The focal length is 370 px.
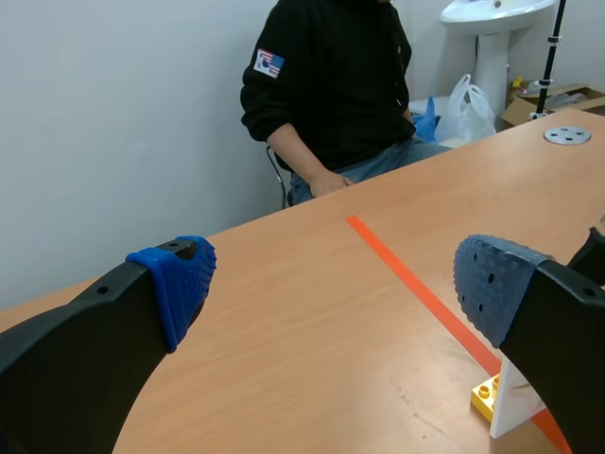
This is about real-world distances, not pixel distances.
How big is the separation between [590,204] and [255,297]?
501 millimetres

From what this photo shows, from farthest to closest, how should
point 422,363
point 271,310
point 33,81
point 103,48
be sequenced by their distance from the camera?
point 103,48 → point 33,81 → point 271,310 → point 422,363

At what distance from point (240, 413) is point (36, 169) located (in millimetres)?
671

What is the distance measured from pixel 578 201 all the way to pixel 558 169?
100 millimetres

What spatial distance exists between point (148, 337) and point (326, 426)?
1.005ft

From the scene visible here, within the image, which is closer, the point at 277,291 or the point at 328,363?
the point at 328,363

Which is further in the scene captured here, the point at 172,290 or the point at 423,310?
the point at 423,310

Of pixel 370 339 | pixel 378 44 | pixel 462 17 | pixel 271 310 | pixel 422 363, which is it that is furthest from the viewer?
pixel 462 17

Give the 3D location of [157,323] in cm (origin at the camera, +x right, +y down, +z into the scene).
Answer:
(-3.9, 2.3, 9.7)

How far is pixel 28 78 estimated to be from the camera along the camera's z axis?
68.6 cm

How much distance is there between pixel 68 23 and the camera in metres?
0.70

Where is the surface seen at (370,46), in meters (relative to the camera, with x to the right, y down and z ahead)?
(0.162, -0.470, 0.926)

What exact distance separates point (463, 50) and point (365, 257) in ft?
7.36

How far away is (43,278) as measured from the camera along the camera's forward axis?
0.80 m

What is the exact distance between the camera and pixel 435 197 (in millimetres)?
619

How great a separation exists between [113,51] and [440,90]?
2180mm

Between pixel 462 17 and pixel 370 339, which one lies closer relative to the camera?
pixel 370 339

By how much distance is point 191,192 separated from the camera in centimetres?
101.1

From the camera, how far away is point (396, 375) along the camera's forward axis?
37.8cm

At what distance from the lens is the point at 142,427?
1.241 ft

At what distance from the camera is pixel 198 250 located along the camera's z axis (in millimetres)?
112

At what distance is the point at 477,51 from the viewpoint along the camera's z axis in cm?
211.1

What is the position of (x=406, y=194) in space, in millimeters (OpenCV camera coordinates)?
(173, -69, 642)
